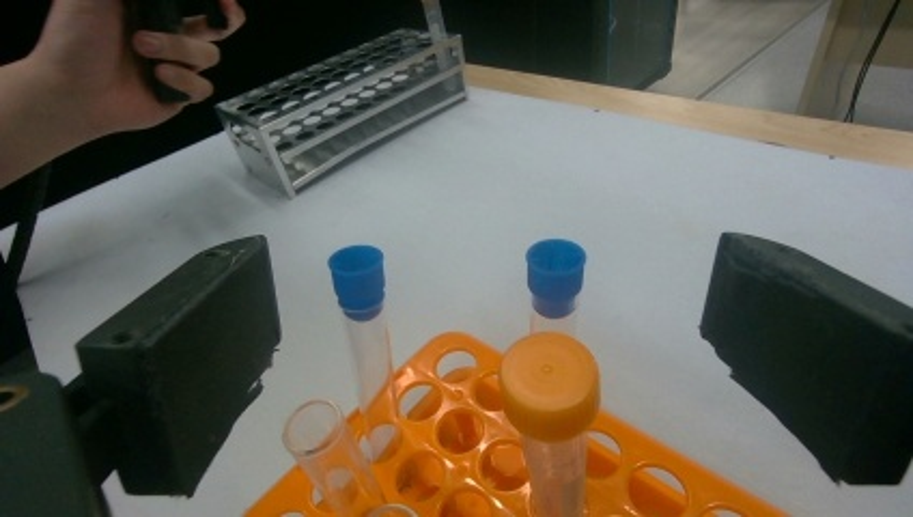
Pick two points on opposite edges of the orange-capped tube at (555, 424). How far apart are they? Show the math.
True size: about 1.6 cm
Edges: (511, 424), (591, 424)
Size in pixels = 591 - 511 = 80 px
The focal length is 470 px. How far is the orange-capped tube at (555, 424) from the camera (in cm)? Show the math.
Distance = focal length * true size / size in pixels = 470 * 1.6 / 80 = 9.4 cm
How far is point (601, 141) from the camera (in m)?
0.427
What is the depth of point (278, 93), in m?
0.453
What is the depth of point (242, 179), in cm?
48.3
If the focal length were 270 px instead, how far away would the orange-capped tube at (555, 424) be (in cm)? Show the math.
Distance = focal length * true size / size in pixels = 270 * 1.6 / 80 = 5.4 cm
